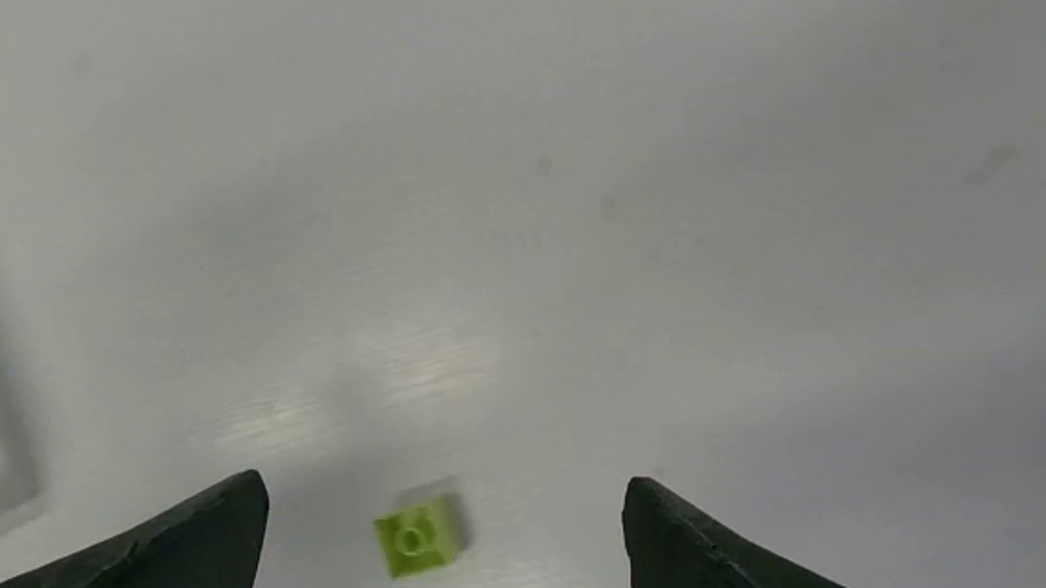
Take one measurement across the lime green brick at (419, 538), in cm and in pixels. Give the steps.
Real span: about 3.1 cm
Opposite edges: (409, 507), (430, 569)
Span in pixels = sqrt((430 - 409)^2 + (569 - 507)^2) = 65 px
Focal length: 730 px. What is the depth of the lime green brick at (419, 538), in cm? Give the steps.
Depth = focal length * real span / span in pixels = 730 * 3.1 / 65 = 34.8 cm
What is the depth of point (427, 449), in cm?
36.1
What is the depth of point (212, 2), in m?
0.379
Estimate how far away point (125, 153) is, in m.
0.400
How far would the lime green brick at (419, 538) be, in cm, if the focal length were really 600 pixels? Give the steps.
Depth = focal length * real span / span in pixels = 600 * 3.1 / 65 = 28.6 cm
